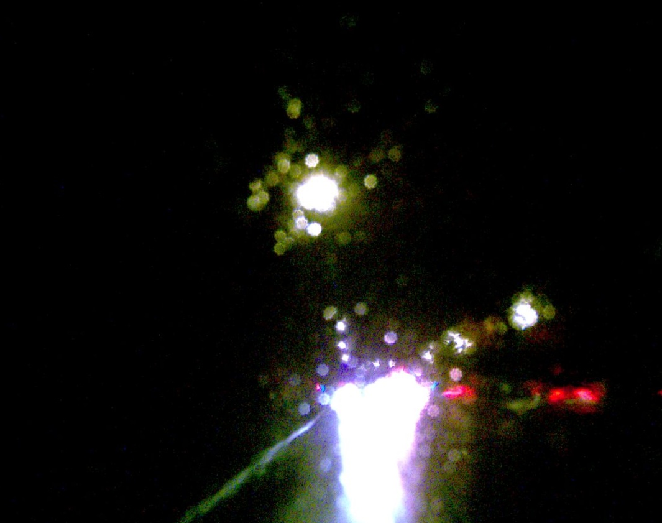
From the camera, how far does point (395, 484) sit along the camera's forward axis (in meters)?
9.04

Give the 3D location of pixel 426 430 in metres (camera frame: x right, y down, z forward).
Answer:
(3.55, 6.08, 19.96)

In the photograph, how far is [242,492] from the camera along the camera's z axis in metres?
9.05

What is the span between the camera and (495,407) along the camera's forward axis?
30.2 m

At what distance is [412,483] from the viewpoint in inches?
361

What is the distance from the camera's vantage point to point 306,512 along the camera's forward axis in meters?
7.24

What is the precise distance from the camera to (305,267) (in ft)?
74.8

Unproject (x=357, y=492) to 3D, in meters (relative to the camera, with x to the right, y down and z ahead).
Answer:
(0.43, 3.63, 8.51)

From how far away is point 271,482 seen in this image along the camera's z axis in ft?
32.3

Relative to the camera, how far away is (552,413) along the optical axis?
2260 cm

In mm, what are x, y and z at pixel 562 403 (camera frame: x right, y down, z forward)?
(14136, 8387, 32933)

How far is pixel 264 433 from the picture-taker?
67.1 feet
